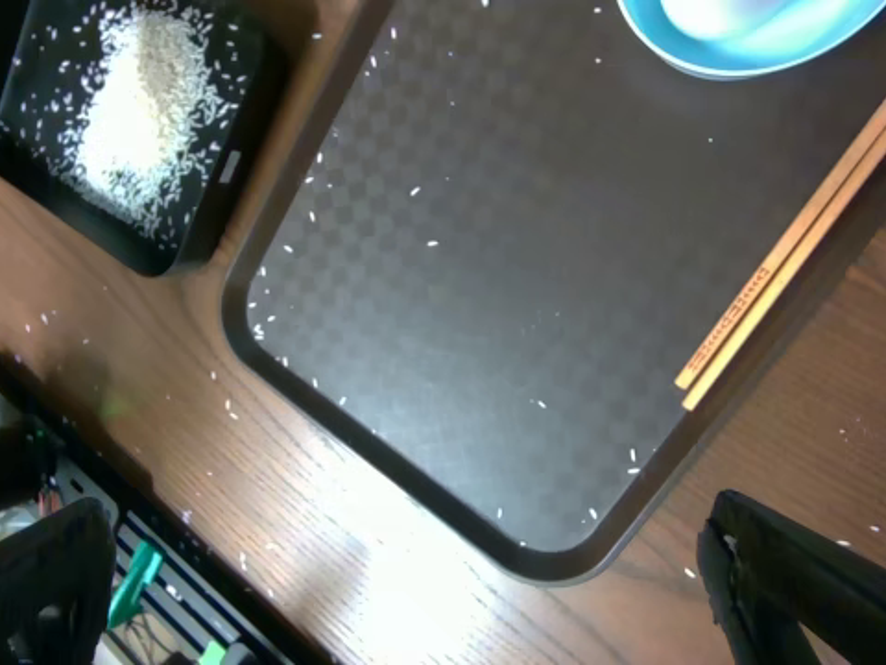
1. Give me the range from the camera to the light blue bowl at pixel (768, 45). Measure in cm.
about 27.4 cm
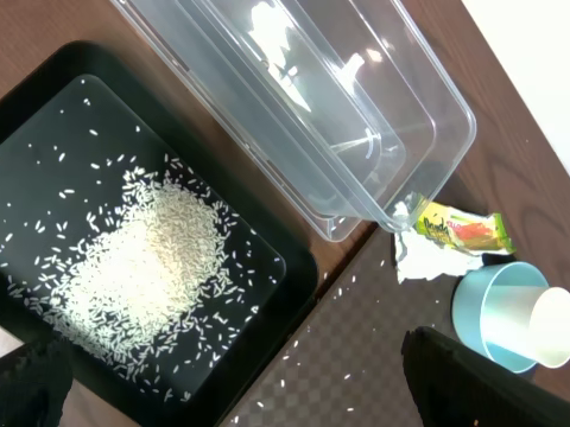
2. Give me the range from the camera to the black tray at pixel (39, 122). Measure in cm.
about 28.9 cm
